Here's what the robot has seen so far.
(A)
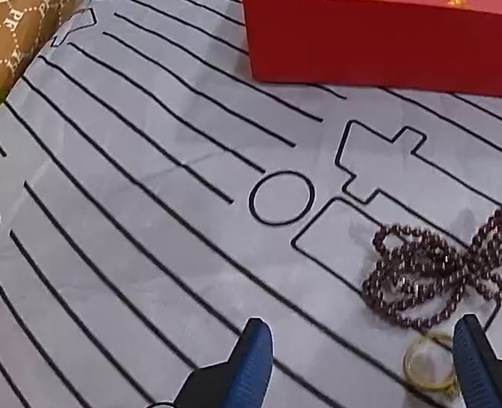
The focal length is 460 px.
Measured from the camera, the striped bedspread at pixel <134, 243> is 18 cm away.
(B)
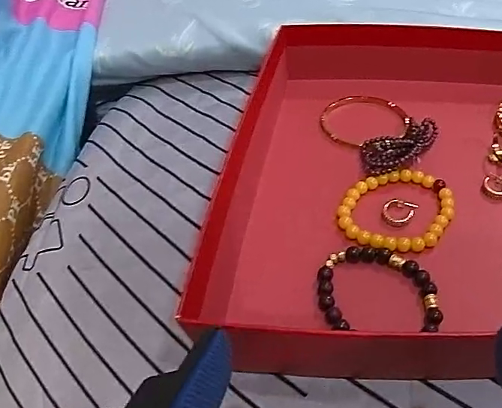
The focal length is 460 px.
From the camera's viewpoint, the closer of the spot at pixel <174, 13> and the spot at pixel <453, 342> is the spot at pixel <453, 342>.
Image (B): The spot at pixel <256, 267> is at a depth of 24 cm.
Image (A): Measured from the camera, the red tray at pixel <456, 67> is 19 cm away.
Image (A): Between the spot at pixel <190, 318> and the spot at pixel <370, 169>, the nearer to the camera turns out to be the spot at pixel <190, 318>.
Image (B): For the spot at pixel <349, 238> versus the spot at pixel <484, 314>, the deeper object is the spot at pixel <349, 238>.
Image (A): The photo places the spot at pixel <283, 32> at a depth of 20 cm.
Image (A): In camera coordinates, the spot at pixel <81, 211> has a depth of 19 cm.
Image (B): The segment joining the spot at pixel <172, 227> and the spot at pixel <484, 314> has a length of 18 cm.
